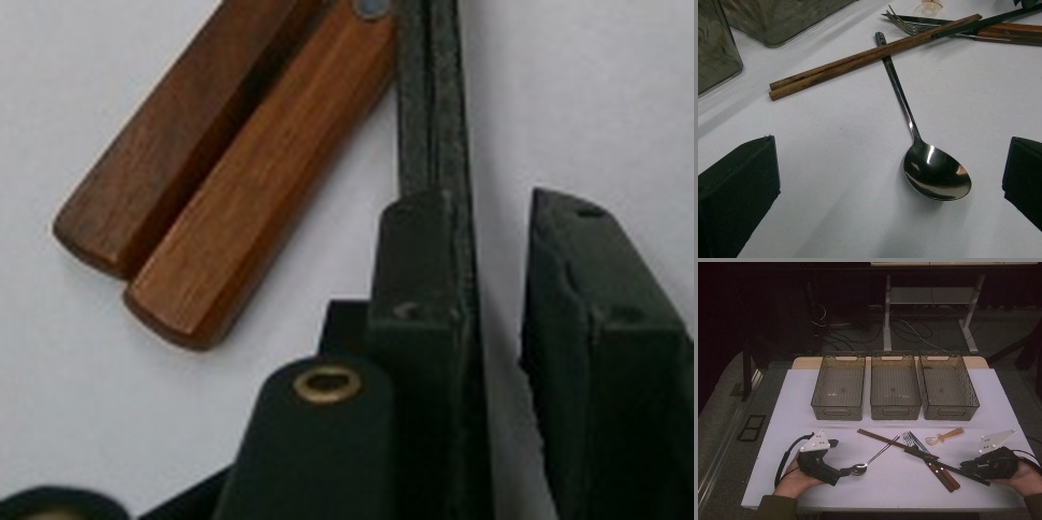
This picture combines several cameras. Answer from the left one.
Would you say pixel (24, 20) sits under 0.09 meters away from the camera? no
Depth to pixel (373, 162), please. ~0.134 meters
Which one is less deep in the scene, pixel (475, 159) or pixel (605, 214)? pixel (605, 214)
